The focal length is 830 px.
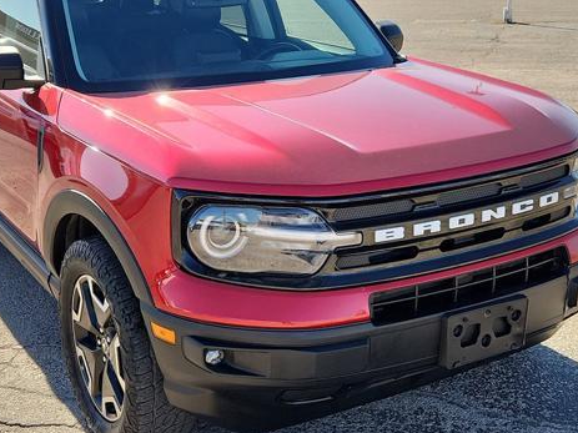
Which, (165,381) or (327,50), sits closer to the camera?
(165,381)

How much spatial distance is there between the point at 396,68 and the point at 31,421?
221 centimetres

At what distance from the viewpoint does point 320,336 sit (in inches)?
96.6

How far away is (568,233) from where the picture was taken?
2.99 metres

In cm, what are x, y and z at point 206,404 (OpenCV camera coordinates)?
(-26, 59, 259)

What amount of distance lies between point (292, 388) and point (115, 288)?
28.1 inches

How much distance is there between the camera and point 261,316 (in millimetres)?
2449

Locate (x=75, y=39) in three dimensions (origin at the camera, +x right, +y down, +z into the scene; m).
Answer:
(-0.89, -0.74, 3.43)

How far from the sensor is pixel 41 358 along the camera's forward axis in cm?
385

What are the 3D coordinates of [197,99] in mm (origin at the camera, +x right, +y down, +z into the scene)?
(-349, -450, 3163)

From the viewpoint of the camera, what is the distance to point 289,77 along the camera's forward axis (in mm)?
3556

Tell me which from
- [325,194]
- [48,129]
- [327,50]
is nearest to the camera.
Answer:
[325,194]

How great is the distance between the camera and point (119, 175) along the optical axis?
274 cm

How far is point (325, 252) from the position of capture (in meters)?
2.49

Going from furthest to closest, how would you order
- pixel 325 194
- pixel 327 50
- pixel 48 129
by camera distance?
pixel 327 50
pixel 48 129
pixel 325 194

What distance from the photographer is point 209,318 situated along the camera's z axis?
2.46 metres

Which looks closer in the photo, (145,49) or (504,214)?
(504,214)

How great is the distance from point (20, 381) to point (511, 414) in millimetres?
2094

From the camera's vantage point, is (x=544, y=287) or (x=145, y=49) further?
(x=145, y=49)

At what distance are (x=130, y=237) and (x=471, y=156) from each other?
113cm

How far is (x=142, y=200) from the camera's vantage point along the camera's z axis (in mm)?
2612

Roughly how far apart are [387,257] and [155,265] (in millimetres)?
721

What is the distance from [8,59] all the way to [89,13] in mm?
462
